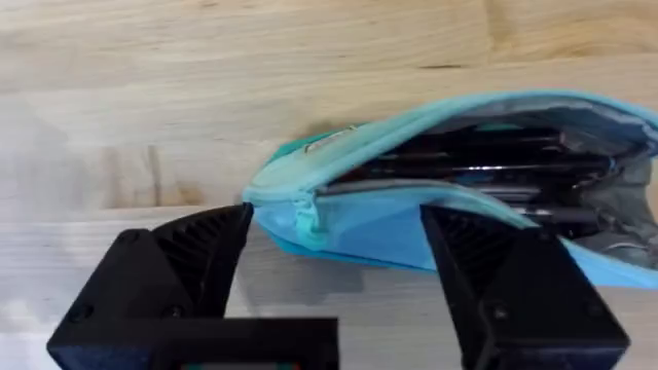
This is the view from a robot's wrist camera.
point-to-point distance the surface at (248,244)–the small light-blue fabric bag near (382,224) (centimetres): 11.4
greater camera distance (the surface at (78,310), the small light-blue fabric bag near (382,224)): small light-blue fabric bag near (382,224)
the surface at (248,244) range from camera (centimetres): 27.3
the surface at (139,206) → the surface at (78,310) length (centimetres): 18.5
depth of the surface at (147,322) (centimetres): 9.9
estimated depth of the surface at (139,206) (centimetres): 27.8
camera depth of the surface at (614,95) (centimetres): 25.7
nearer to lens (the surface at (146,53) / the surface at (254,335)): surface at (254,335)
